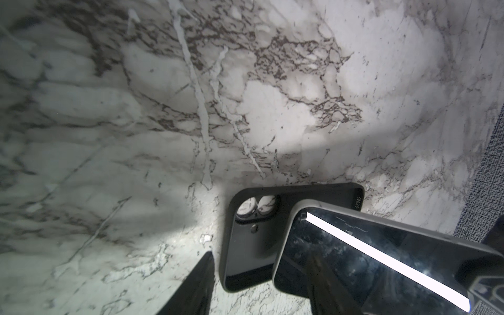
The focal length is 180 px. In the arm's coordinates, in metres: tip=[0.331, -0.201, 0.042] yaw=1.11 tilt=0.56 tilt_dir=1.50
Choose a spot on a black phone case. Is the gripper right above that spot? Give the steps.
Black phone case: pixel (251, 245)
Where the gripper would land: (232, 228)
Error right in the picture ≈ 0.015 m
Error up in the picture ≈ -0.021 m
Picture right, in the arm's axes = (cos(yaw), sin(yaw)) = (cos(1.11), sin(1.11)) = (0.445, 0.896)
Picture up, in the arm's axes = (-sin(yaw), cos(yaw)) = (-0.896, 0.445)
Move = error right × picture right + error up × picture up = 0.015 × (0.445, 0.896) + (-0.021) × (-0.896, 0.445) = (0.025, 0.004) m
Goal = tip + move = (0.331, -0.201) + (0.025, 0.004) = (0.356, -0.197) m
Length of the move = √(0.025² + 0.004²) = 0.025 m
Lined up (within 0.02 m)? 0.025 ≥ 0.02, so no
